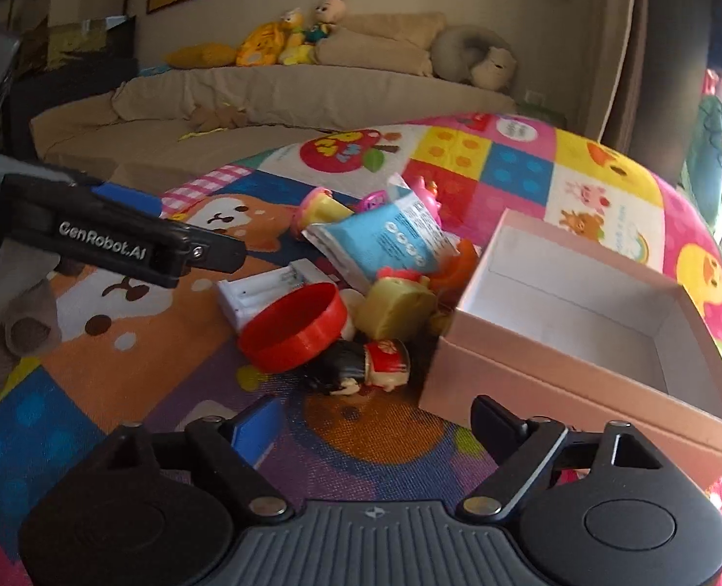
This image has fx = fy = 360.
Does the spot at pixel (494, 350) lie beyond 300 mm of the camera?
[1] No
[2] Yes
1
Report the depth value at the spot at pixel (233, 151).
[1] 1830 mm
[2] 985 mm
2
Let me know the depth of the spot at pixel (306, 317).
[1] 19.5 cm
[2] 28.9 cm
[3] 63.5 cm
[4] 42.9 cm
1
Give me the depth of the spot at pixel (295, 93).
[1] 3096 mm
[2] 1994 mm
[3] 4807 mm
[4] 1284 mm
4
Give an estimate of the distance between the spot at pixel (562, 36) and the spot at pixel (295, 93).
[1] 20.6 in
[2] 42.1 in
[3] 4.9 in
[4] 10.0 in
2
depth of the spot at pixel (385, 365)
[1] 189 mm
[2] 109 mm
1
